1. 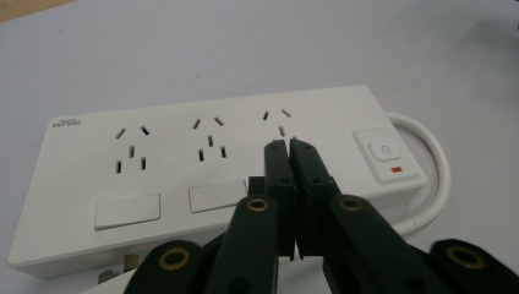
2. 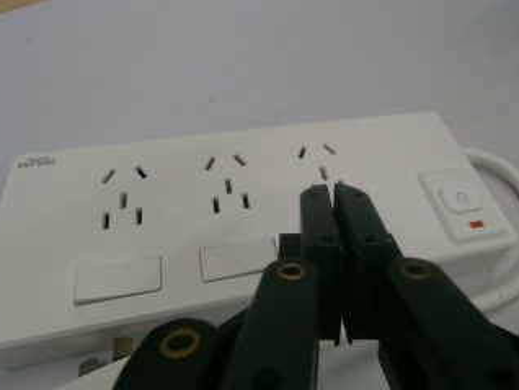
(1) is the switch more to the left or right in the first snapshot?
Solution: left
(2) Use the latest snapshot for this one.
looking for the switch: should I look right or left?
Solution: left
